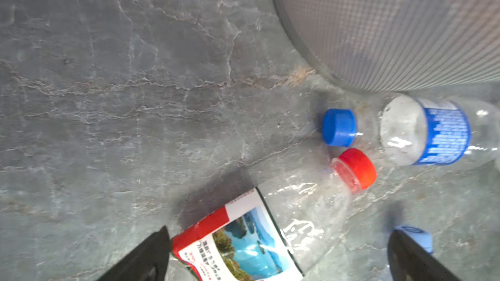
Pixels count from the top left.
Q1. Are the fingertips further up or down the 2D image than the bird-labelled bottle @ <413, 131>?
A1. down

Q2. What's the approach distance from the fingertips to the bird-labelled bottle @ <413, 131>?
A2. 91 mm

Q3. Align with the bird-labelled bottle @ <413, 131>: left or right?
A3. right

